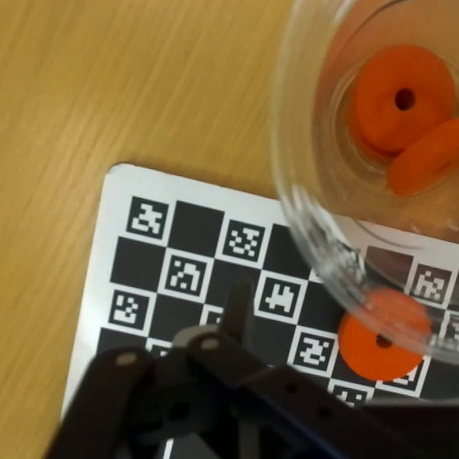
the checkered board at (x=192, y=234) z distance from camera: 190 millimeters
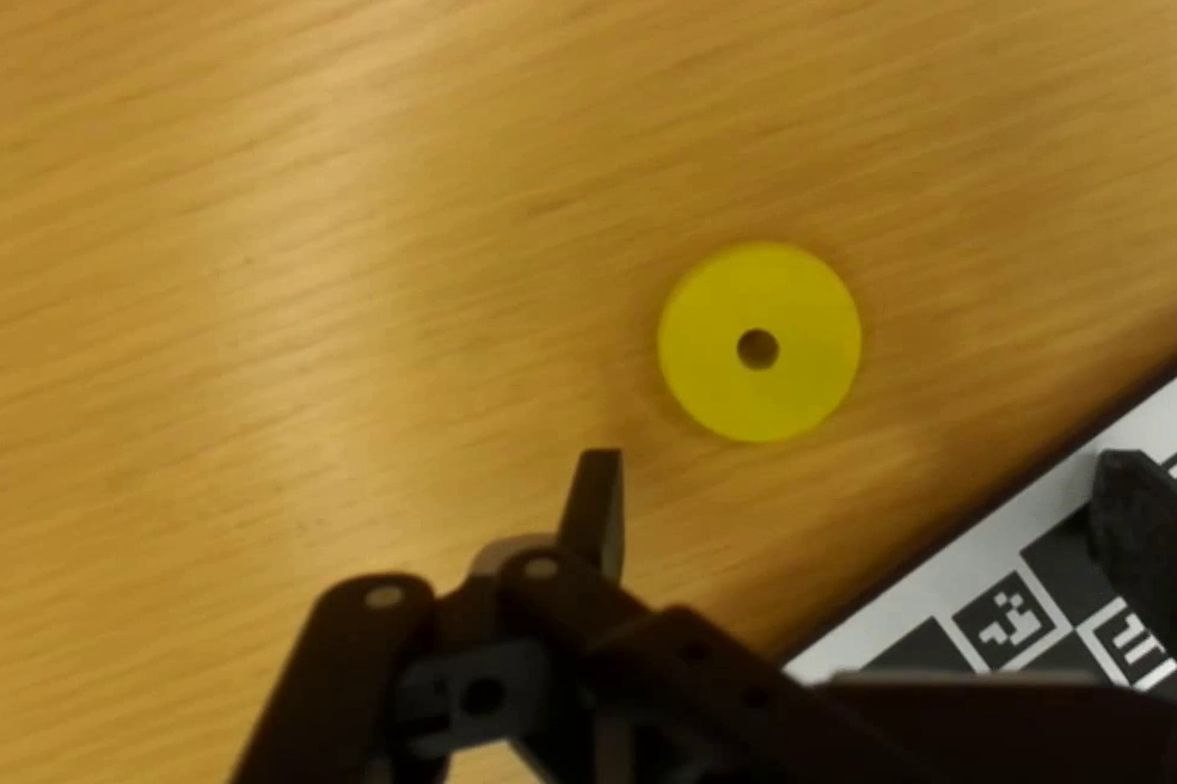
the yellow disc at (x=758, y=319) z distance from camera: 156 millimeters
